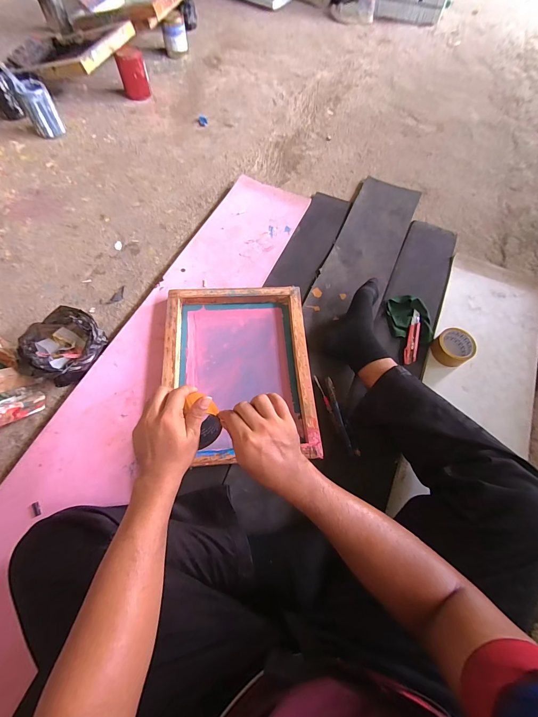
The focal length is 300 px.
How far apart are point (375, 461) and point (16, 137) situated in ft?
5.16

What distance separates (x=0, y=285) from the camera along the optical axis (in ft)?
2.73

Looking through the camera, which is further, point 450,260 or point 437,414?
point 450,260

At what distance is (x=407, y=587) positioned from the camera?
35.0cm

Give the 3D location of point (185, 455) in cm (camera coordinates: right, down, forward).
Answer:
(-11.4, 13.3, 41.1)

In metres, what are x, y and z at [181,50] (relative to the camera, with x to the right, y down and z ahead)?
(-0.390, -1.378, 1.350)

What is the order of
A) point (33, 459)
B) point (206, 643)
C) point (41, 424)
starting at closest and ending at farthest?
point (206, 643)
point (33, 459)
point (41, 424)

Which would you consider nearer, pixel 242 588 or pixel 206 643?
pixel 206 643

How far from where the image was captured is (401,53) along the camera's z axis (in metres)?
1.44

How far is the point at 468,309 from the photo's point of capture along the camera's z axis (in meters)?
0.86

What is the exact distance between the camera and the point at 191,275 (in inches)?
34.07

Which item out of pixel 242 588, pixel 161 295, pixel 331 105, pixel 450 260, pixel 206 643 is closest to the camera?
pixel 206 643

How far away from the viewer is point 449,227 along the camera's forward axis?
997 mm

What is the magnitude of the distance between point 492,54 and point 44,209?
2.11 m

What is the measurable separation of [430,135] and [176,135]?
3.256 feet

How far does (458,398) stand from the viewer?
0.76 m

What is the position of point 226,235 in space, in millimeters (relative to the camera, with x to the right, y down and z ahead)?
(-133, -382, 935)

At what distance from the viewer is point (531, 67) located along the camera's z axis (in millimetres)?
1402

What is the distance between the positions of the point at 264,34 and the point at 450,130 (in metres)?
1.03

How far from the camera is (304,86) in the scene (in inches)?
51.52

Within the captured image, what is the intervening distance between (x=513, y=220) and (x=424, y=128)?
0.55 metres

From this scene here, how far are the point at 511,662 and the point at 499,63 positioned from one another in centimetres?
220.8

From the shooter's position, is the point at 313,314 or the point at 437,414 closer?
the point at 437,414
